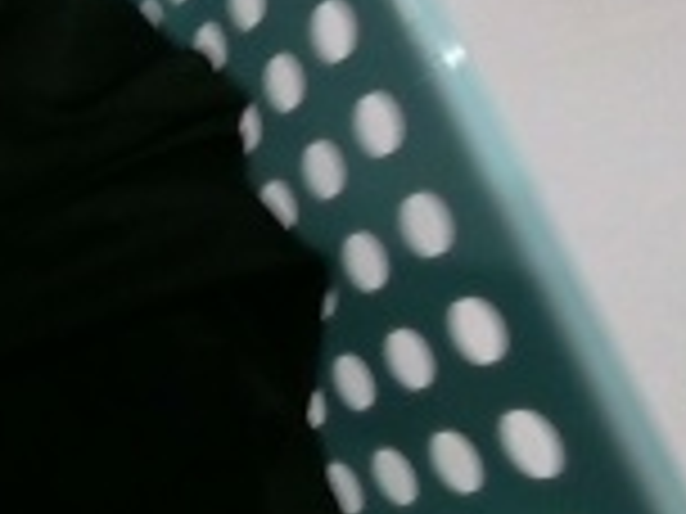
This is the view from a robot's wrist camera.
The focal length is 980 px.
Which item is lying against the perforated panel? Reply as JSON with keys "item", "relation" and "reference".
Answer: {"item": "black cloth", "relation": "next to", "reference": "perforated panel"}
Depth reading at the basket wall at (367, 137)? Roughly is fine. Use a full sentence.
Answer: The estimated depth of the basket wall at (367, 137) from the camera is 14 cm.
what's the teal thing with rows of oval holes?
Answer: perforated plastic basket or bin
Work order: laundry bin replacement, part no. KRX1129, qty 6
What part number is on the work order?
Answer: KRX1129
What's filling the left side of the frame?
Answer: It's a dark, almost black piece of fabric.
